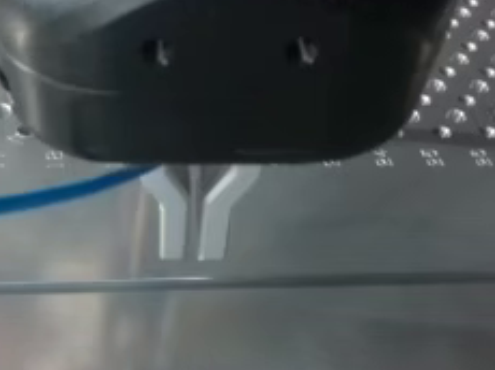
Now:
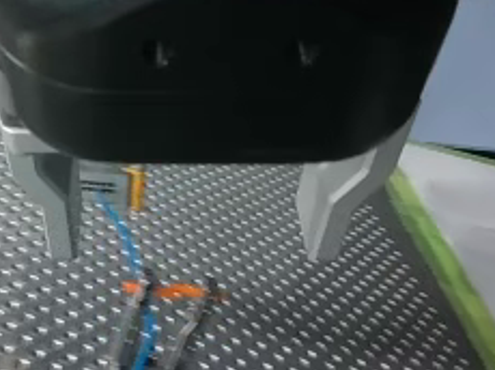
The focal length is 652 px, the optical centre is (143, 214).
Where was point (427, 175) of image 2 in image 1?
out of view
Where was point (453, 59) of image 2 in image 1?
out of view
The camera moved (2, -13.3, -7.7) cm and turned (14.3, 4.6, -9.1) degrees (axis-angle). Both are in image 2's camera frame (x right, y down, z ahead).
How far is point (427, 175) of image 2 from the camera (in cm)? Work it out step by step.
Same point in image 1: out of view, so can't triangulate
Estimated depth ≈ 83.0 cm
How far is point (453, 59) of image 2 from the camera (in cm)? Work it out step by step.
Same point in image 1: out of view, so can't triangulate
Estimated depth ≈ 107.7 cm
